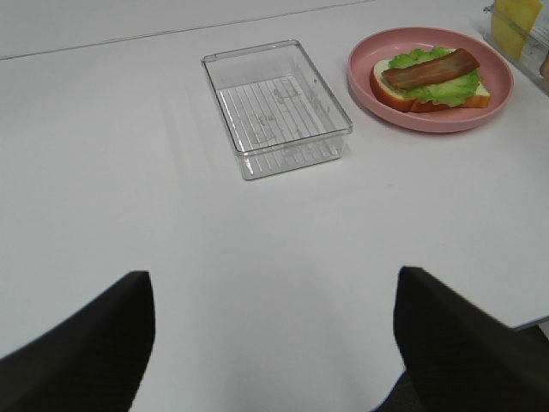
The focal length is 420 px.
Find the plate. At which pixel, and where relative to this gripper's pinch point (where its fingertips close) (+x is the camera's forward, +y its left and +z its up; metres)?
(430, 122), offset (0.380, -0.185, 0.108)

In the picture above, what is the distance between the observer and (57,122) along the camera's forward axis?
0.538m

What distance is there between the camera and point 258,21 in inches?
27.47

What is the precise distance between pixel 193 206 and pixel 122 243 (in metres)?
0.079

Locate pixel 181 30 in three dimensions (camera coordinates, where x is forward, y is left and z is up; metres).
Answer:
(0.678, 0.146, 0.250)

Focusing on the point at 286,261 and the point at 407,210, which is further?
the point at 407,210

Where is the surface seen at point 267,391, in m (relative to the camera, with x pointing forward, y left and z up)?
(0.331, 0.004, -0.159)

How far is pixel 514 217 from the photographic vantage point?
0.441 meters

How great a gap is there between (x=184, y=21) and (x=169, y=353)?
21.11 inches

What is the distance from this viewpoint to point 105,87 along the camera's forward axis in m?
0.583

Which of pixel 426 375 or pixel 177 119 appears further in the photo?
pixel 177 119

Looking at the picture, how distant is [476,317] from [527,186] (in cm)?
44.7

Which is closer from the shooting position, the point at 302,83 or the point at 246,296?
the point at 246,296

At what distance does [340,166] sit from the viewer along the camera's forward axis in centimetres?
48.8

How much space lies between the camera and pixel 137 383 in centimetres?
10.8

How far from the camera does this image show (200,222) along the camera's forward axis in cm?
43.6

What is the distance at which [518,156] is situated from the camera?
49.8cm

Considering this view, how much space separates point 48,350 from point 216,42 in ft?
2.077
